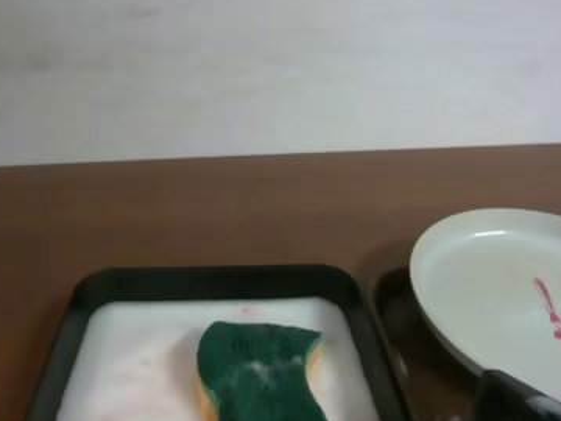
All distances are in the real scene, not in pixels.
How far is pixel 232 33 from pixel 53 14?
0.192 metres

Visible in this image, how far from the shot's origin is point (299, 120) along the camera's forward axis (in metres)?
0.621

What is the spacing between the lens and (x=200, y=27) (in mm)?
550

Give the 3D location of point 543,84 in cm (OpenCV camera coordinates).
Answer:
(31.7, -15.2, 65.4)

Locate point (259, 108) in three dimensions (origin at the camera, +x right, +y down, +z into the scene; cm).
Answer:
(-2.7, -12.1, 60.5)

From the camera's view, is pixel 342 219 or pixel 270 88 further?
pixel 270 88

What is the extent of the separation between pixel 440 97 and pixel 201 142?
0.294 meters

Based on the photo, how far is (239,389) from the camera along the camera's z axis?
0.271 metres

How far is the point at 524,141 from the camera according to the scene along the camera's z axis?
0.687m

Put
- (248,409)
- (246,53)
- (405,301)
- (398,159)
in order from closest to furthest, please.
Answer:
(248,409) < (405,301) < (246,53) < (398,159)

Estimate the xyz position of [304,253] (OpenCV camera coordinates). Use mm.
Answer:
(19, 37, 444)

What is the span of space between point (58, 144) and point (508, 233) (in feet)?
1.590

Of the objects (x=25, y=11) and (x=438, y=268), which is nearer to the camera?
(x=438, y=268)

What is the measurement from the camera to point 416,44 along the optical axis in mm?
601

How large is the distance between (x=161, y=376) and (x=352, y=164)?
388 millimetres

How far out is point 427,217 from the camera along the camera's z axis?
1.671 ft

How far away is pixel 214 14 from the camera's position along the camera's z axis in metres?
0.546

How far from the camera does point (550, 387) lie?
0.320 m

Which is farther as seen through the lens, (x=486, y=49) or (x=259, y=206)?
(x=486, y=49)

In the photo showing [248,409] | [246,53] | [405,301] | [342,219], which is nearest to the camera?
[248,409]

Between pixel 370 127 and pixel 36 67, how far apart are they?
0.397 metres

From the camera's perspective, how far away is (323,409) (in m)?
0.283

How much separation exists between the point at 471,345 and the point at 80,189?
0.409 metres
